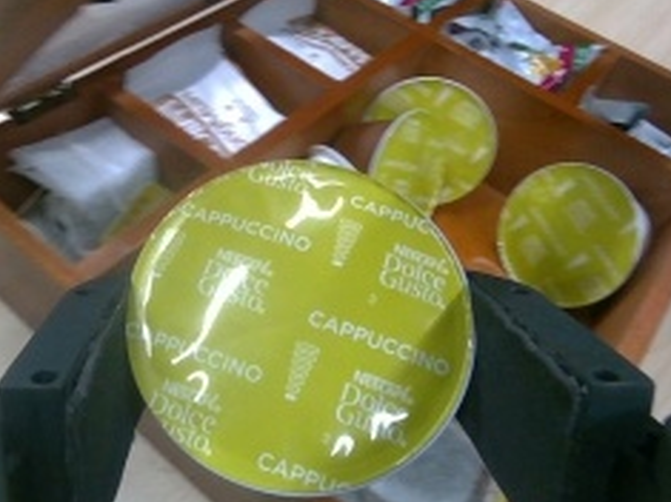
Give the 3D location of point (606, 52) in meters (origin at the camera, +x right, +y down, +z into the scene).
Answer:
(0.117, -0.087, 0.298)

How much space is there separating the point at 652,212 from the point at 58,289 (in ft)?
0.732

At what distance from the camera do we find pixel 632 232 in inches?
9.36

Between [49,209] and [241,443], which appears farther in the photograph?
[49,209]

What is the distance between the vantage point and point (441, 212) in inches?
10.93

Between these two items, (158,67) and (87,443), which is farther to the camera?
(158,67)

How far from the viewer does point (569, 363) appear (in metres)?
0.071

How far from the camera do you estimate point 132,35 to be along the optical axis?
0.207m

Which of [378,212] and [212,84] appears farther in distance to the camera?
[212,84]

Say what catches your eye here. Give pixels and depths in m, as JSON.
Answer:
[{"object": "green Cappuccino capsule", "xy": [298, 326], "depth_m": 0.081}]

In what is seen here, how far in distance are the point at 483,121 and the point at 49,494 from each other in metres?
0.225

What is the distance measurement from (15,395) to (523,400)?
5.8cm

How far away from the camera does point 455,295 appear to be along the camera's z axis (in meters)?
0.088

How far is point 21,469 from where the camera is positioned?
0.062 m

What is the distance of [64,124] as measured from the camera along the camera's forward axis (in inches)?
7.82

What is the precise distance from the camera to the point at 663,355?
0.262 metres

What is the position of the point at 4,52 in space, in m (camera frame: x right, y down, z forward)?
(-0.061, -0.037, 0.108)
